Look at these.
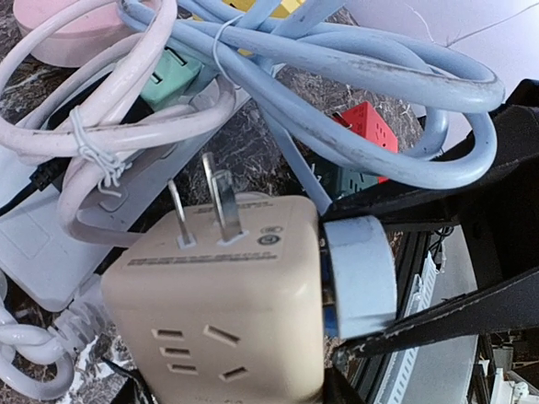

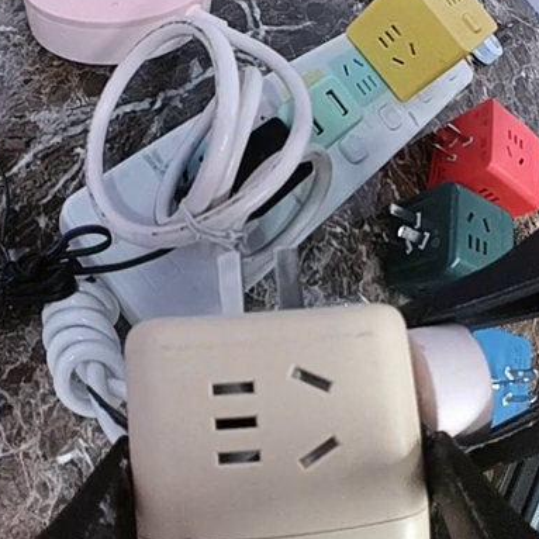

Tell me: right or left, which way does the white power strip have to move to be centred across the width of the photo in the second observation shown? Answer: Left.
